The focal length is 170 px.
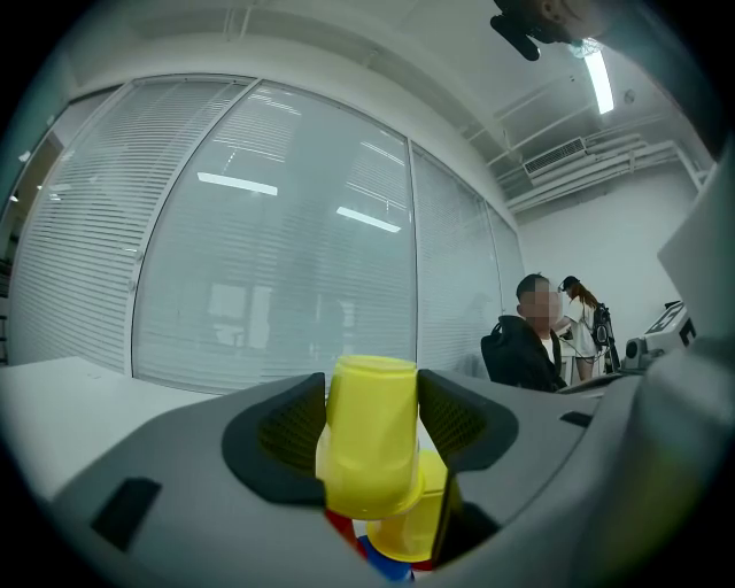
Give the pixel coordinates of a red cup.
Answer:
(337, 526)

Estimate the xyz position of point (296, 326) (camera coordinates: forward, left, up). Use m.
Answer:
(0.540, 0.237, -0.119)

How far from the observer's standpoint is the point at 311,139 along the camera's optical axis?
2.154ft

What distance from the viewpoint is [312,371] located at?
0.542 meters

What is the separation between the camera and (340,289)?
0.634 metres

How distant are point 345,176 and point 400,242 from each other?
41.1 cm

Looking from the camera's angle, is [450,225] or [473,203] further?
[473,203]

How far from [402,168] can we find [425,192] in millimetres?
215

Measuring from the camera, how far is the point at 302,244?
586 mm

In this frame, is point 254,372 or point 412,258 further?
point 412,258

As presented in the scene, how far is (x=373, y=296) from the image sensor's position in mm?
703

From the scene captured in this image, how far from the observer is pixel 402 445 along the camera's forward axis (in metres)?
0.069

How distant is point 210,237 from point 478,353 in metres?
1.545

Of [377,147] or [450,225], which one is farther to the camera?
[450,225]

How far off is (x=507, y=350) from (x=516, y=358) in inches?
2.51

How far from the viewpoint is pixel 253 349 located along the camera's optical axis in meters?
0.462

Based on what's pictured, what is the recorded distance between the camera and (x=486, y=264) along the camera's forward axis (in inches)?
51.47

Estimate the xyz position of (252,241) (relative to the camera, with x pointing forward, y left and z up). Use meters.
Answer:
(0.499, 0.386, 0.161)

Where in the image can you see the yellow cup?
(371, 435)
